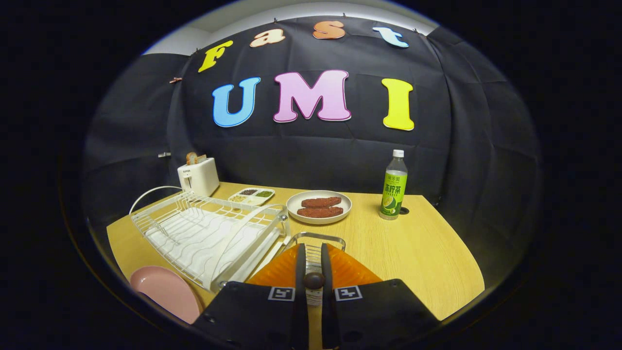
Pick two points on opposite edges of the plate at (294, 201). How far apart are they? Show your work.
Physical size ≈ 19.4 cm
Opposite edges: (287, 207), (351, 207)
Apparent size = 351 - 287 = 64 px
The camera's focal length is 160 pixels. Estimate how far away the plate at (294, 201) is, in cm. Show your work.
Depth = focal length × physical size / apparent size = 160 × 19.4 / 64 = 48.5 cm
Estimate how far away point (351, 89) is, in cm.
59.8
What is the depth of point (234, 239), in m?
0.311
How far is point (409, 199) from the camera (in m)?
0.536
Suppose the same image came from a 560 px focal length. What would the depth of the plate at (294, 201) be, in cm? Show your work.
Depth = focal length × physical size / apparent size = 560 × 19.4 / 64 = 169.8 cm
